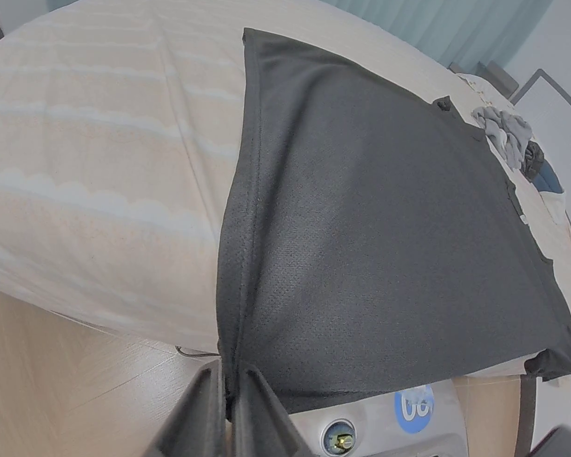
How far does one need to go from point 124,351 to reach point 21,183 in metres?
0.439

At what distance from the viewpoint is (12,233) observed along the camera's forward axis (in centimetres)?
10.5

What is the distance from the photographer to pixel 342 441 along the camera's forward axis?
242 millimetres

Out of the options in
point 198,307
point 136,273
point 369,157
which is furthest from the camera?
point 369,157

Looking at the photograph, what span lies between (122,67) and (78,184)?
0.162 meters

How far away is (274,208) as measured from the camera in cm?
16.2

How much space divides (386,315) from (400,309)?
1.4 cm

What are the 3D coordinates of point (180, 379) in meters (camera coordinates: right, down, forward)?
(-0.206, 0.319, 0.416)

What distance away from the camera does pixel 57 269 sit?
0.419 feet

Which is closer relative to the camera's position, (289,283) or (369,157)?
(289,283)

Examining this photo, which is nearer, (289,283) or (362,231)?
(289,283)

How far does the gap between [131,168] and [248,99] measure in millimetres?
121

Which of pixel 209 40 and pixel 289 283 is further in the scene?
pixel 209 40

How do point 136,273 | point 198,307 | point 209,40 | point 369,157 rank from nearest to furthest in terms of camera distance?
point 136,273 → point 198,307 → point 369,157 → point 209,40

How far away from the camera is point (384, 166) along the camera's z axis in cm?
21.4

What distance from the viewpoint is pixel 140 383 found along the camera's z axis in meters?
0.376

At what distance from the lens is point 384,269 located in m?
0.168

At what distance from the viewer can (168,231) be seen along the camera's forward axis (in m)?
0.135

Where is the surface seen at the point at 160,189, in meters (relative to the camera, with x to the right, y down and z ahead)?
(-0.080, -0.027, 0.142)

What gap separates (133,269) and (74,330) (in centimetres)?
46.5

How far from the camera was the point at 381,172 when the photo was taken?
208 millimetres

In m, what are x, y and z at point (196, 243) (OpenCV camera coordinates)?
(-0.054, 0.009, 0.139)

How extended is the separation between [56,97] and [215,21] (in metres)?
0.321
